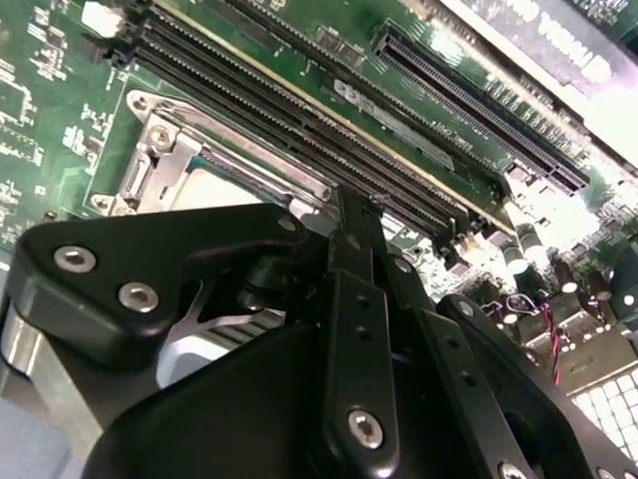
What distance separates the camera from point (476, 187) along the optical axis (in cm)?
14.9

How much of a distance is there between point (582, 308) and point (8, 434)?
0.243m

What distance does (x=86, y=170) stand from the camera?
0.183 metres

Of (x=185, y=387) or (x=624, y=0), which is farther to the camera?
(x=624, y=0)

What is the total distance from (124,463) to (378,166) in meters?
0.132

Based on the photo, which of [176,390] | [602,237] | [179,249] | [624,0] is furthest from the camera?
[602,237]

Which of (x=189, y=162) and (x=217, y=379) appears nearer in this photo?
(x=217, y=379)

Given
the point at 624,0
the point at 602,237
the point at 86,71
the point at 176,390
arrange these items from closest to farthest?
the point at 176,390
the point at 624,0
the point at 86,71
the point at 602,237

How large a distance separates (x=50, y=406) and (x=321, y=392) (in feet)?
0.143

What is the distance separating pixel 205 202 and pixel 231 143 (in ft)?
0.088

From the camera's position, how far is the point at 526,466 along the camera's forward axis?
0.069 m

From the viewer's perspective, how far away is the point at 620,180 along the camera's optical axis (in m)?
0.163

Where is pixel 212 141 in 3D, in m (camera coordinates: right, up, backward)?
(-0.040, 0.037, -0.165)

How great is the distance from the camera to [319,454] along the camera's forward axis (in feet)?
0.199

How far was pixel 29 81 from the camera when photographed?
0.160 metres

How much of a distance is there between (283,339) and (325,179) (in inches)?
4.03

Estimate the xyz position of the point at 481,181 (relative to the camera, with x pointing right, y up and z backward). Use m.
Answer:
(0.058, 0.020, -0.156)

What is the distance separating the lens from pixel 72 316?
2.60 inches

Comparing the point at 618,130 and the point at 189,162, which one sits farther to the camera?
the point at 189,162

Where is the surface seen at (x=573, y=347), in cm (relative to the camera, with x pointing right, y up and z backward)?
(11.5, -4.9, -19.9)

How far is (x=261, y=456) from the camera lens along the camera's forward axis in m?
0.060

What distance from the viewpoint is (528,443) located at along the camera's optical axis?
91 millimetres

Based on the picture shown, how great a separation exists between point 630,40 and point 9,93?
21.2cm
